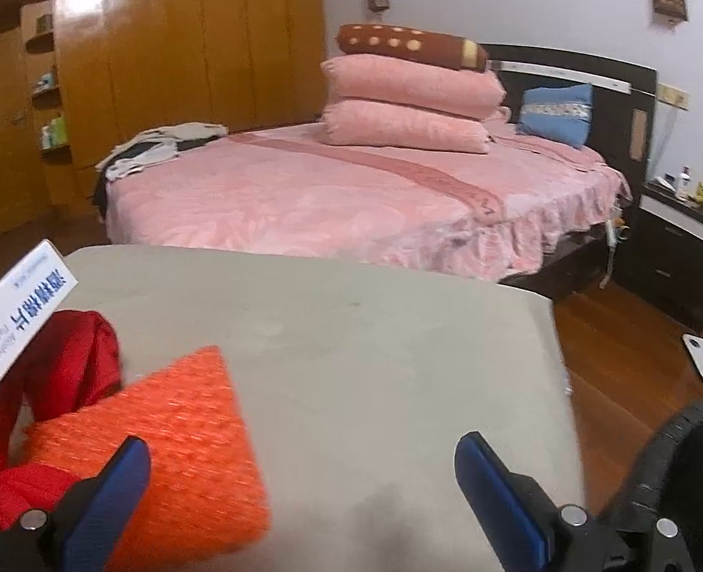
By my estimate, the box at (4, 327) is 0.4 ft from the camera.
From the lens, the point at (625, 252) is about 4.6 ft away.
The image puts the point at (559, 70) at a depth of 5.3 ft.
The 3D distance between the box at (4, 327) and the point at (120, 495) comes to 0.4 ft.
